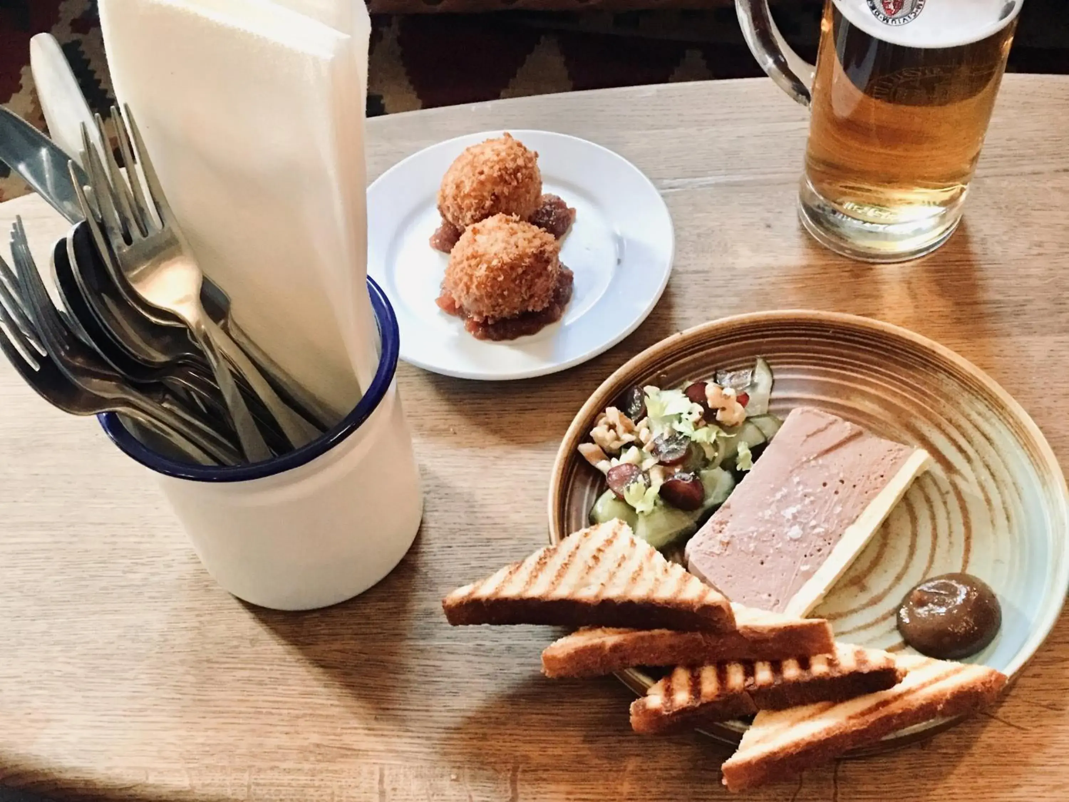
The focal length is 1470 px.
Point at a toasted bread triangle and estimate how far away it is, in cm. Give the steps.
Pixel: (593, 588)
Endpoints: (446, 597), (726, 599)
Size in the image = √((726 - 446)² + (599 - 597)²) = 280 px
Real size ≈ 11.8 cm
Depth = focal length × real size / size in the image = 1470 × 11.8 / 280 = 62.0 cm
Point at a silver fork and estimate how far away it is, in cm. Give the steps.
Pixel: (165, 275)
Endpoints: (97, 121), (264, 458)
Size in the image = √((264 - 97)² + (458 - 121)²) = 376 px
Real size ≈ 14.5 cm
Depth = focal length × real size / size in the image = 1470 × 14.5 / 376 = 56.7 cm
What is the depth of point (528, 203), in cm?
82.8
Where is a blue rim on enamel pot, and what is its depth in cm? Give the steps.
Pixel: (296, 455)
Endpoints: (157, 472), (397, 365)
Size in the image = √((397 - 157)² + (472 - 365)²) = 263 px
Real size ≈ 10.4 cm
Depth = focal length × real size / size in the image = 1470 × 10.4 / 263 = 58.1 cm
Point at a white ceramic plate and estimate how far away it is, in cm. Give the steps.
Pixel: (590, 249)
Endpoints: (368, 271), (674, 243)
Size in the image = √((674 - 368)² + (271 - 243)²) = 307 px
Real size ≈ 17.1 cm
Depth = focal length × real size / size in the image = 1470 × 17.1 / 307 = 81.9 cm
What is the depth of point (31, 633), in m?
0.673
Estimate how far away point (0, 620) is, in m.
0.679
